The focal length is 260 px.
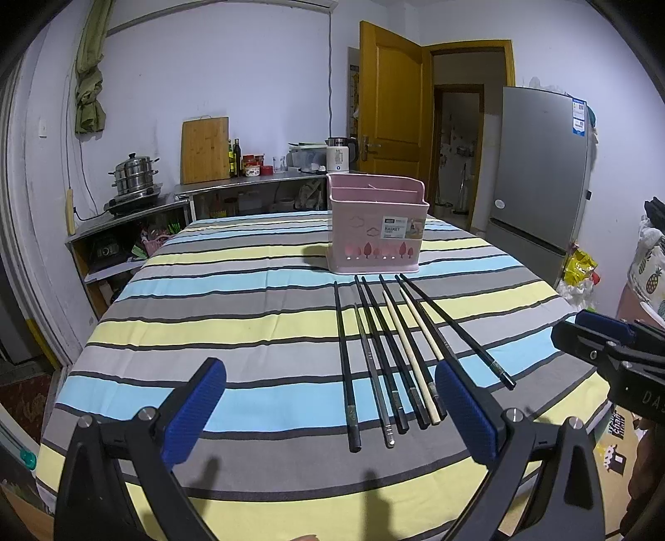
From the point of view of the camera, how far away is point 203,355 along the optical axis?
0.230 metres

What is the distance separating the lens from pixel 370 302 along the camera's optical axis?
1.040ft

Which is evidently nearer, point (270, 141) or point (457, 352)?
point (457, 352)

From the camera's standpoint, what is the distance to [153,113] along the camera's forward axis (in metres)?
1.046

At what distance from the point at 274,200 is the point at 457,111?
3.170 metres

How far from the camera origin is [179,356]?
22.4 centimetres

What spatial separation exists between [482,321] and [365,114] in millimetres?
1706

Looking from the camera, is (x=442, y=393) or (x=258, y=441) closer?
(x=442, y=393)

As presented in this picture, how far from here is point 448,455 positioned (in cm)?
14.5

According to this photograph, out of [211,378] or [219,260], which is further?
[219,260]

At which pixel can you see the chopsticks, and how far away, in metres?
(383, 359), 0.234 metres

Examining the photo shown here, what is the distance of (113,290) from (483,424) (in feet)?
5.534

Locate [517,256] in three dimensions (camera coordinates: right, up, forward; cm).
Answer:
(97.1, 15.1, 105.1)

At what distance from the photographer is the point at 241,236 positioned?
502mm

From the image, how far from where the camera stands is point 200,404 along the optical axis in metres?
0.079

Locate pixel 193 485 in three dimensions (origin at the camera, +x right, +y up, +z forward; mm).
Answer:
(-94, -139, 118)

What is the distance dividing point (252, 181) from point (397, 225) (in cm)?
115.0

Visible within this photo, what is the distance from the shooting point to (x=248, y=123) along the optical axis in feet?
4.668
